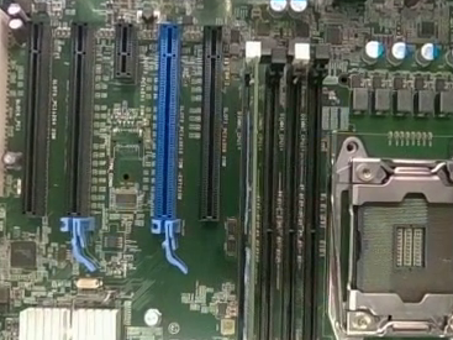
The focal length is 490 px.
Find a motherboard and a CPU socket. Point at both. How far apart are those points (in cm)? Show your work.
Motherboard: at (296, 150), depth ≈ 23.4 cm
CPU socket: at (411, 267), depth ≈ 23.3 cm
Gap in the image plane ≈ 7.9 cm
Depth gap = 23.4 - 23.3 = 0.1 cm
Distance = sqrt(gap in the image plane^2 + depth gap^2) = sqrt(7.9^2 + 0.1^2) = 7.9 cm
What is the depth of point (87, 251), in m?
0.233
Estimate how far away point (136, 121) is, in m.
0.235
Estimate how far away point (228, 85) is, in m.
0.236
